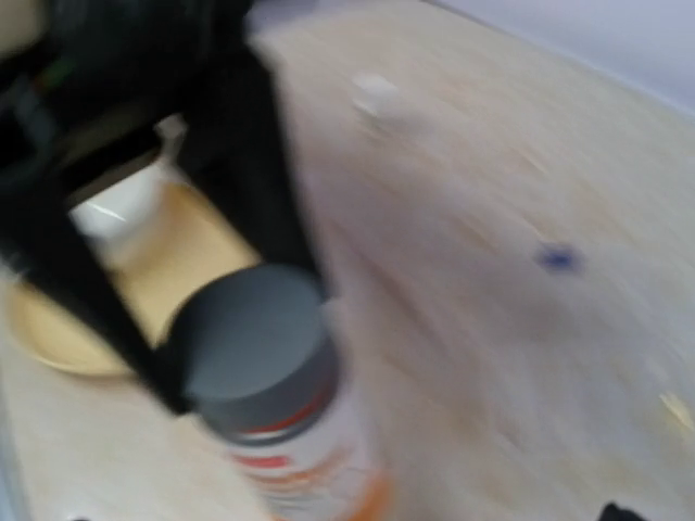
The distance from the camera to the surface at (312,138) comes out to fifty-five centimetres.
Compared with the surface at (306,376), the surface at (324,213) is farther from the lens by thirty-two centimetres.
The difference in camera distance, the surface at (480,190) minus the surface at (364,353), is eleven centimetres.
The surface at (164,502) sits thirty centimetres from the camera.
The estimated depth of the surface at (543,410) from the camera is thirty-two centimetres.
The surface at (364,353) lies at a distance from the surface at (324,213) of about fifteen centimetres.
